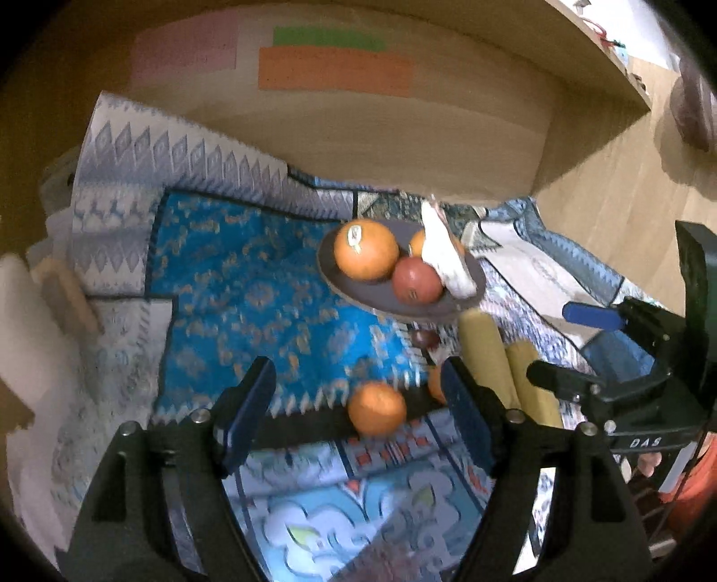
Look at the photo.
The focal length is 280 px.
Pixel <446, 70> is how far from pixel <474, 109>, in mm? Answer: 81
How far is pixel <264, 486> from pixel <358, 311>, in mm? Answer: 176
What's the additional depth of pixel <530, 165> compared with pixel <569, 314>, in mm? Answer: 251
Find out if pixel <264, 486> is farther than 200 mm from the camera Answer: No
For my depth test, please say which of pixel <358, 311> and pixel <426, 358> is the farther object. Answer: pixel <358, 311>
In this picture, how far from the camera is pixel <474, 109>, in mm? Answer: 340
